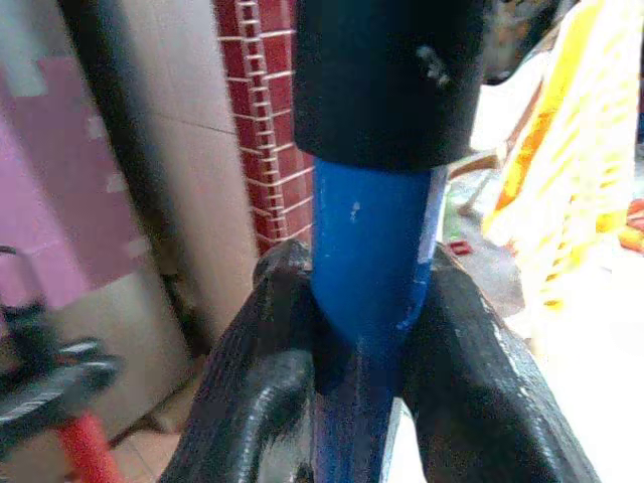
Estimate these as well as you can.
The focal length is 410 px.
- distance camera the point at (396, 282)
- 6.0 cm
- farther from camera: the point at (403, 305) than the point at (517, 198)? True or false?
- False
- Determine whether the point at (82, 253) or the point at (611, 141) is closer to the camera.
- The point at (82, 253)
- Which is farther out, the point at (535, 130) or the point at (361, 286)?
- The point at (535, 130)
- If I drew a straight line from the point at (396, 282) to the point at (403, 305), how long would it be?
- 0.5 cm
- How long would a straight line from the point at (535, 130) to the point at (361, 286) be?
- 111.0 cm
